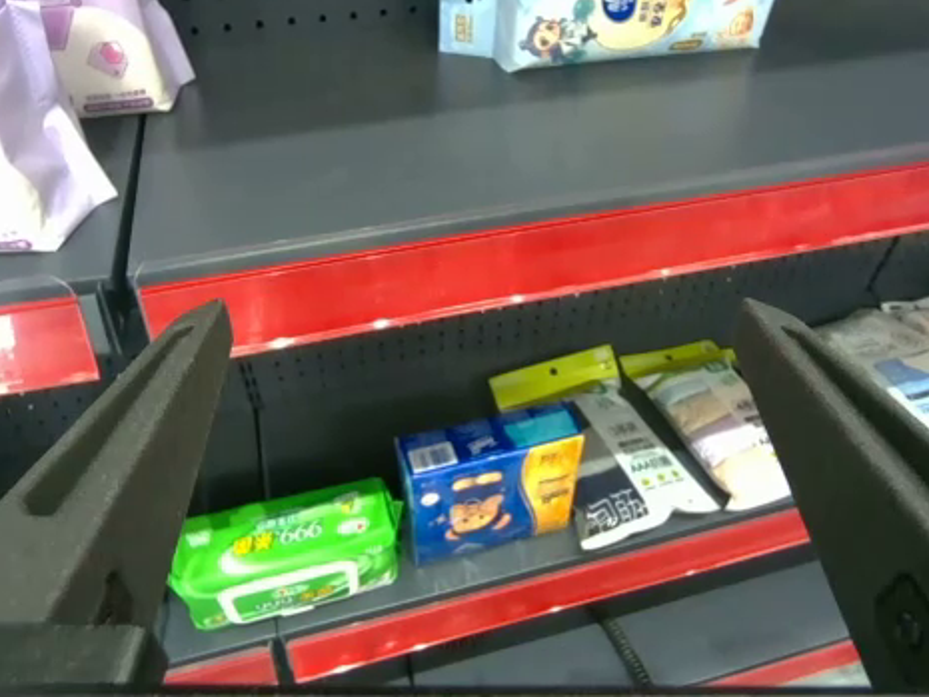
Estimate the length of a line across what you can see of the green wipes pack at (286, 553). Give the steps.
True span ≈ 10.6 cm
Endpoints: (275, 499), (299, 612)
Span in pixels = sqrt((299 - 275)^2 + (612 - 499)^2) = 116 px
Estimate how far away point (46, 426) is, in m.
0.726
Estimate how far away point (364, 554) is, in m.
0.554
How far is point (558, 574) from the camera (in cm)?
62.3
